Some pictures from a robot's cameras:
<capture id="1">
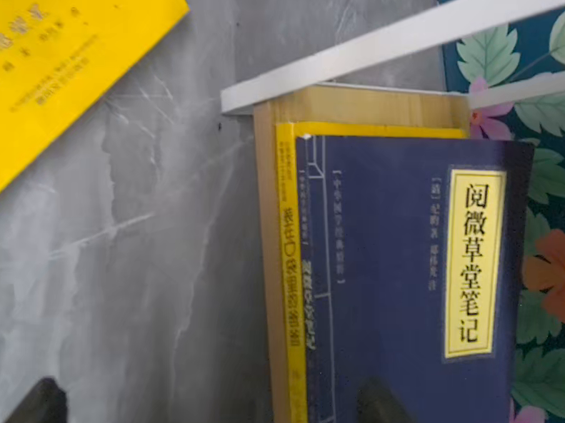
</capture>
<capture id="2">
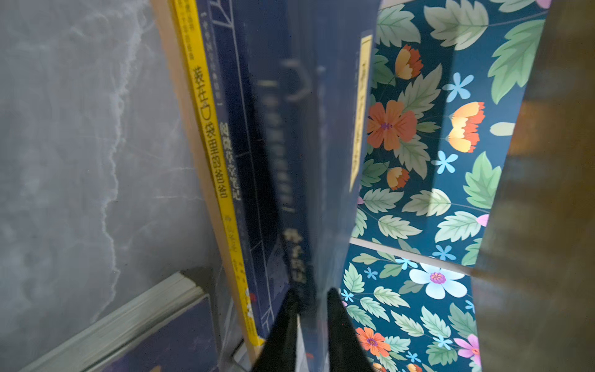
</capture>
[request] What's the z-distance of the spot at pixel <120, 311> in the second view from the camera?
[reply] I'd say 4.8 inches.
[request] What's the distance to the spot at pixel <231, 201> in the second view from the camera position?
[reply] Estimated at 4.4 inches.
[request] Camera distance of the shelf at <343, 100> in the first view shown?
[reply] Its depth is about 10.7 inches.
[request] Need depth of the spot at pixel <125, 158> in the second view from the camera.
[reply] About 4.5 inches.
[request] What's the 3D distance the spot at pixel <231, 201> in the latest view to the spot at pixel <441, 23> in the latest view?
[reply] Straight line: 12.2 inches.
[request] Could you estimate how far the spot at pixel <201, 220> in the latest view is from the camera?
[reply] 6.1 inches.
